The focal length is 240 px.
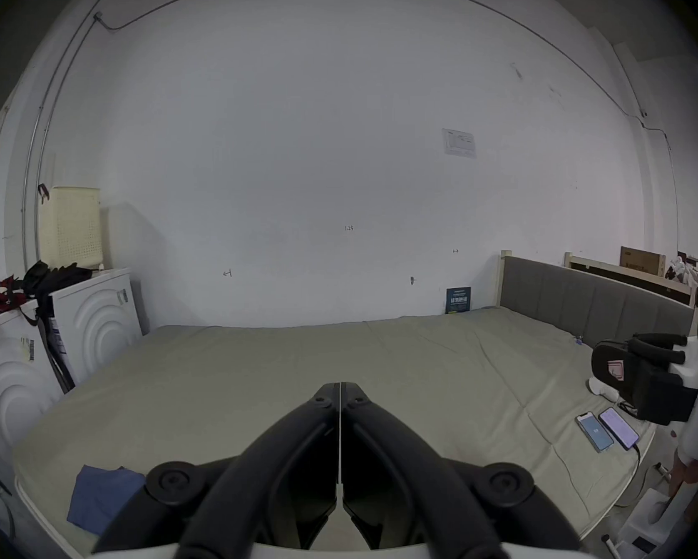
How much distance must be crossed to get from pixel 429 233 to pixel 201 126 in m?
1.38

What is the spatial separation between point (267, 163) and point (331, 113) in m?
0.42

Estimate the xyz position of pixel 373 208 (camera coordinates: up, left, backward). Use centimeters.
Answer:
(35.6, -12.4, -114.9)

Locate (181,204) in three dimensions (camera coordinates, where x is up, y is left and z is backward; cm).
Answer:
(40.5, 88.9, -101.2)

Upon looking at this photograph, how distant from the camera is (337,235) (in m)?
1.15

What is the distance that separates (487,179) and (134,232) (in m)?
2.13

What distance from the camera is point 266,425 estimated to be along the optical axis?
1.570 ft

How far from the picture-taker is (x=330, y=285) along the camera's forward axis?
1.20m

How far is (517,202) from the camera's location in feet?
4.08

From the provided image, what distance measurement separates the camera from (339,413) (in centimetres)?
8.1

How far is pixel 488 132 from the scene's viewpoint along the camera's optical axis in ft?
3.71

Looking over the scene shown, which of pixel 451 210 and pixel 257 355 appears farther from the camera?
pixel 451 210

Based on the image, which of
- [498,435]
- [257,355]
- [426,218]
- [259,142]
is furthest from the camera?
[426,218]

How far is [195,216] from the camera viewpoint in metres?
1.04

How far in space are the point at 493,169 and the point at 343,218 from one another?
3.235ft

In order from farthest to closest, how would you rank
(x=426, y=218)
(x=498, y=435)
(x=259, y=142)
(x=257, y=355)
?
(x=426, y=218) > (x=259, y=142) > (x=257, y=355) > (x=498, y=435)

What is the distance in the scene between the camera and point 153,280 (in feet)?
3.49

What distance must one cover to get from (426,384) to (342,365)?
28.1 centimetres

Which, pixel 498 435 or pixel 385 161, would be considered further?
pixel 385 161

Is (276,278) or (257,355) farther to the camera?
(276,278)

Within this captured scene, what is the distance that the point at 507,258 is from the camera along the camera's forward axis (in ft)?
3.86

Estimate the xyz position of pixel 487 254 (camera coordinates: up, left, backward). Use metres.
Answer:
(0.154, -0.844, -1.282)

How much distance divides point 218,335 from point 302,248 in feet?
1.90
